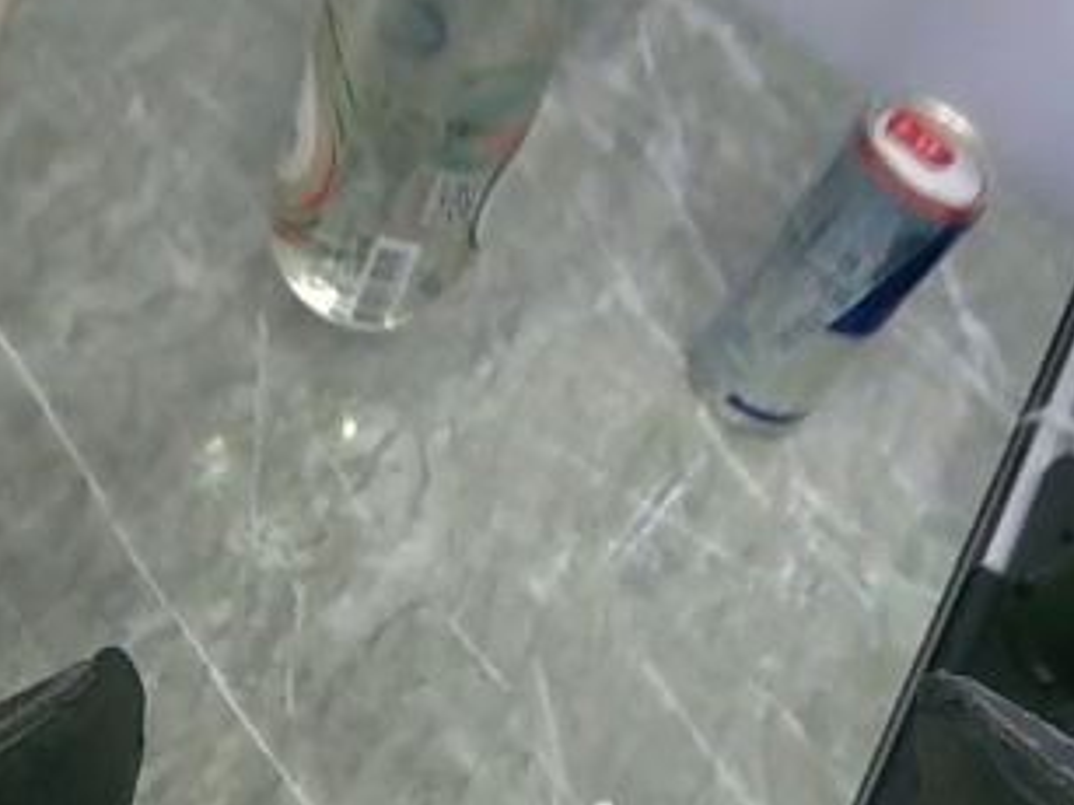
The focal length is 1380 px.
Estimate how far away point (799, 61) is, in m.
0.683
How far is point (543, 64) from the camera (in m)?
0.373
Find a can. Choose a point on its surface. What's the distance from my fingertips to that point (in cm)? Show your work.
Where the fingertips would meet: at (521, 701), depth ≈ 14.9 cm
Can: at (897, 197), depth ≈ 43.5 cm
Ahead = object depth - fingertip depth = 43.5 - 14.9 = 28.6 cm
Right of the fingertips ≈ 10.8 cm
Down from the fingertips ≈ -12.6 cm
Total distance = sqrt(ahead^2 + right^2 + down^2) = sqrt(28.6^2 + 10.8^2 + (-12.6)^2) = 33.1 cm
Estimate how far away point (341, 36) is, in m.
0.363
